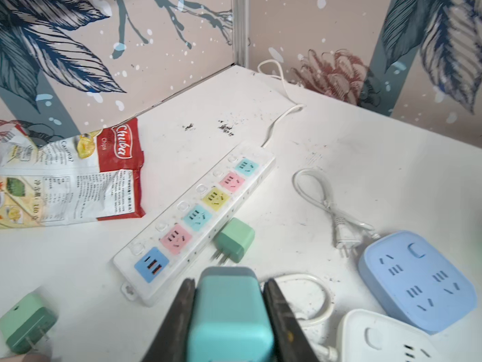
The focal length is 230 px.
Someone sees this photo reflected in a mirror. Which half, left or right, should they look at to find the white power strip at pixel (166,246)? right
Suppose the image is mirrored so that its left and right trade places. Is the white power strip then on the right or left side? right
